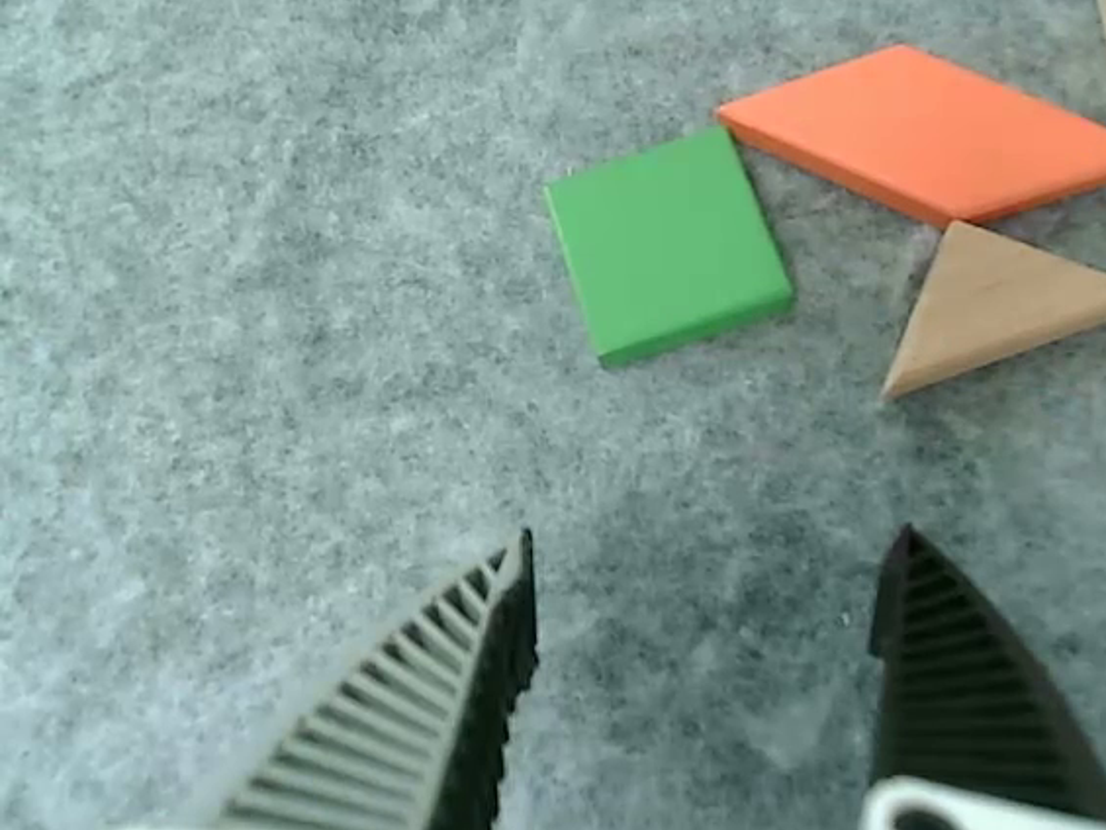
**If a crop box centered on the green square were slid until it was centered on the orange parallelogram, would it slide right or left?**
right

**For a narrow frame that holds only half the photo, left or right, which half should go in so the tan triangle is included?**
right

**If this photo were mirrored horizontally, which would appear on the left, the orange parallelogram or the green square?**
the orange parallelogram

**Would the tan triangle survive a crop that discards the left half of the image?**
yes

